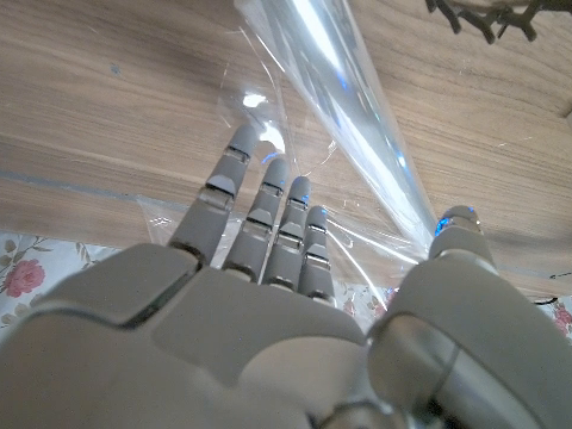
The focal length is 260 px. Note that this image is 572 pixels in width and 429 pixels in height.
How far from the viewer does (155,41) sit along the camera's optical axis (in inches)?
7.16

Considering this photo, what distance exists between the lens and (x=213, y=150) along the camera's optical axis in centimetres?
27.3

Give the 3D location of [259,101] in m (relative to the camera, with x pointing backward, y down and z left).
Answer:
(-0.214, -0.082, 0.020)

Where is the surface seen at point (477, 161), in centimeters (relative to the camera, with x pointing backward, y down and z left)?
(-24.6, -4.8, -18.6)

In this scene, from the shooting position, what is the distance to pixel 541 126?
8.01 inches

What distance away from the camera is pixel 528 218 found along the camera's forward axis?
330 millimetres

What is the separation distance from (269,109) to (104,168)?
8.77 inches

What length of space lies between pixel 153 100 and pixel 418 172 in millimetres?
254

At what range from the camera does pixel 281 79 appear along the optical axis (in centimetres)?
19.4

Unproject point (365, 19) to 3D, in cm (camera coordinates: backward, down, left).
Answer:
(-15.6, -10.5, -4.7)

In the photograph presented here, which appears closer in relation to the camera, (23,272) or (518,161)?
(518,161)

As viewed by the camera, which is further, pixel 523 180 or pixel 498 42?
pixel 523 180

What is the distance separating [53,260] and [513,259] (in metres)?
0.892

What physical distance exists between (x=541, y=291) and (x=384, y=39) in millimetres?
816

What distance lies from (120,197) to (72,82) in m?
0.184

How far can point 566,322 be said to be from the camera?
0.757m

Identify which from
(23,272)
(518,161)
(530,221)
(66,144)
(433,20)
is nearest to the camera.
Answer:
(433,20)

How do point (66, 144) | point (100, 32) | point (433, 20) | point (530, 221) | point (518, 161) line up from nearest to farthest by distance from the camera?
point (433, 20)
point (100, 32)
point (518, 161)
point (66, 144)
point (530, 221)

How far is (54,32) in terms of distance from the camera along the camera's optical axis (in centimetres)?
18.6

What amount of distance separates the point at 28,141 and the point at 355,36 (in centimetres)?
33.1

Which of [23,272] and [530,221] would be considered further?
[23,272]

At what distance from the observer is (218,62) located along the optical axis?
0.622 ft

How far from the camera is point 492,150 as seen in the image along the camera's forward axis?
232 mm
